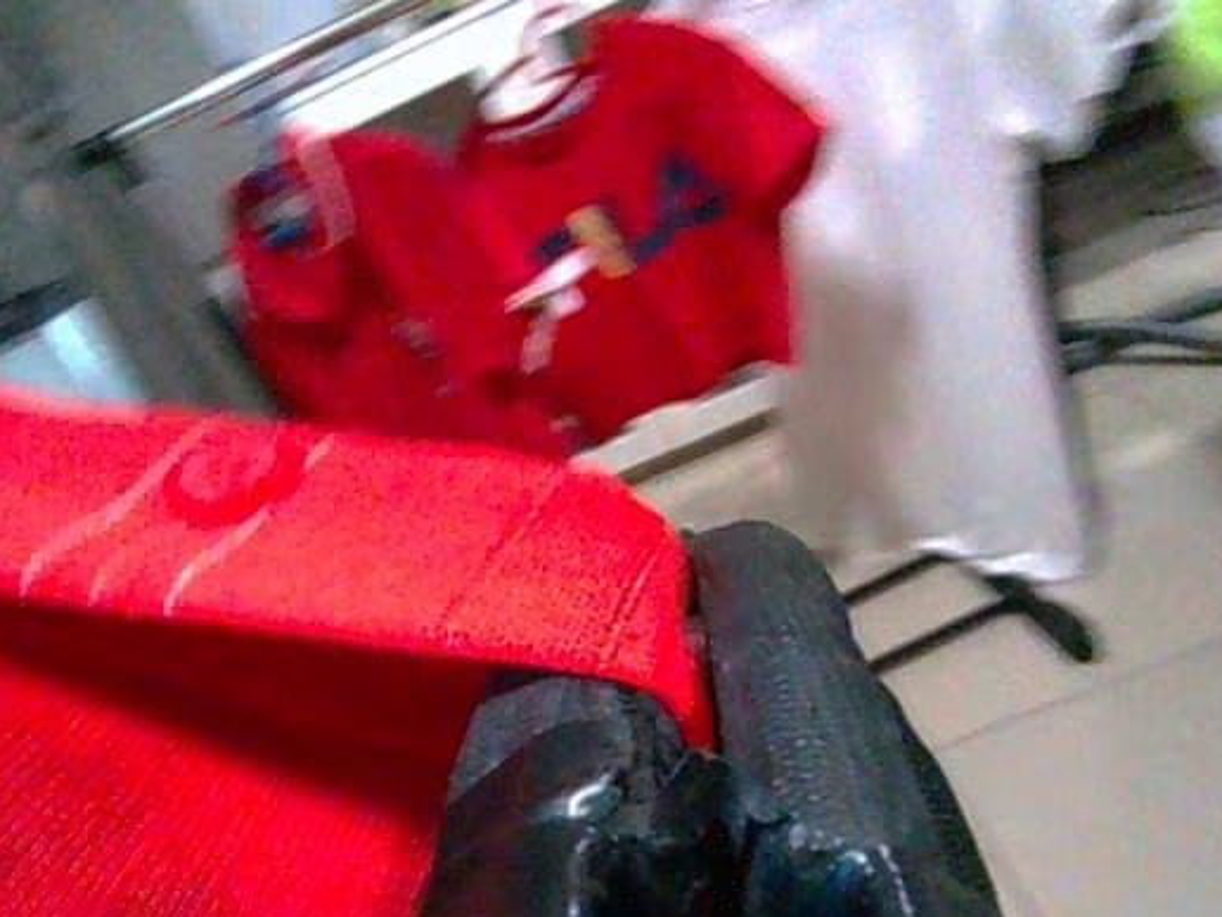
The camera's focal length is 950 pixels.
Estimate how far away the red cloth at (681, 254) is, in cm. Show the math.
True size ~ 32.5 cm
Edge pixels: (592, 49), (731, 368)
Size in the image = sqrt((731 - 592)**2 + (368 - 49)**2) = 348 px
Distance = focal length * true size / size in the image = 950 * 32.5 / 348 = 88.7 cm
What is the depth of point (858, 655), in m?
0.083
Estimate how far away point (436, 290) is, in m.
0.860
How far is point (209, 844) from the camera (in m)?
0.103
